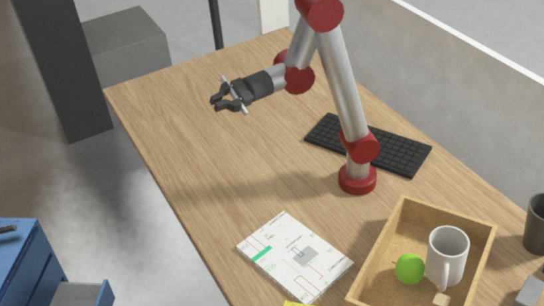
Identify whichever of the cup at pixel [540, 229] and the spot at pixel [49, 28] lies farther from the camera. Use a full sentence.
Of the cup at pixel [540, 229] and the spot at pixel [49, 28], the more remote from the camera is the spot at pixel [49, 28].
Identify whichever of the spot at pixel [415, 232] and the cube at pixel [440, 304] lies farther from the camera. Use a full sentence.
Of the spot at pixel [415, 232] and the cube at pixel [440, 304], the more remote from the camera is the spot at pixel [415, 232].
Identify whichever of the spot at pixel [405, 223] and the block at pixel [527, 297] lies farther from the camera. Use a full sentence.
Of the spot at pixel [405, 223] and the block at pixel [527, 297], the more remote from the camera is the spot at pixel [405, 223].
